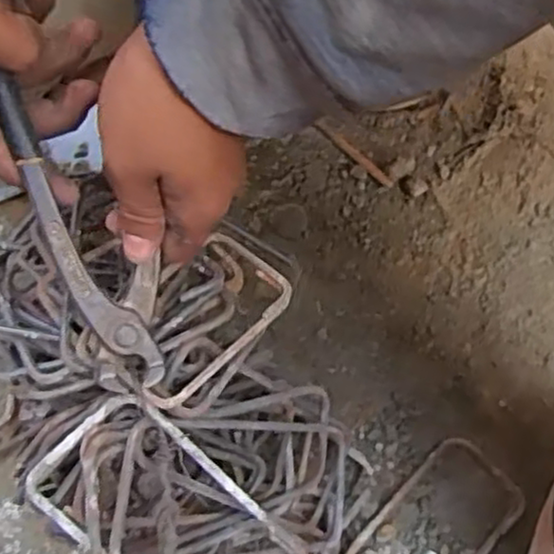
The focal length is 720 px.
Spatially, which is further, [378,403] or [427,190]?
[427,190]

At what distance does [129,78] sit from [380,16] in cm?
11.7

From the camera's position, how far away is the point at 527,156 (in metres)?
0.59

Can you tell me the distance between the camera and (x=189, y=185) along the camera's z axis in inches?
12.71

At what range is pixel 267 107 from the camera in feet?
0.98

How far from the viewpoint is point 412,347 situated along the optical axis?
0.53 m

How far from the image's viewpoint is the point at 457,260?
0.56 meters

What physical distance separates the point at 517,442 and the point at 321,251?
212 mm

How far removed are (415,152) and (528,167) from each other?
0.10 m

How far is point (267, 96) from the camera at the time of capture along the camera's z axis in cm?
29.2

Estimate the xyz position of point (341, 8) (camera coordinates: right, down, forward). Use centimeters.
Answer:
(2.3, -9.0, 24.3)

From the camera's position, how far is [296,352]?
54.5 centimetres

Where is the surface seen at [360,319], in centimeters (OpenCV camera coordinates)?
(6.6, 3.2, 55.2)

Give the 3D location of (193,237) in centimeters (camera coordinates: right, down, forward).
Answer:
(-3.8, -1.8, 35.0)

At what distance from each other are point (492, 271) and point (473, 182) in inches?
3.35

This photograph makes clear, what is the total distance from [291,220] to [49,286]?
23.6 cm

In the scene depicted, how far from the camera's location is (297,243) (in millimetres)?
586

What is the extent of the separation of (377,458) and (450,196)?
0.23 metres

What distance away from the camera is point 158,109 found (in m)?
0.30
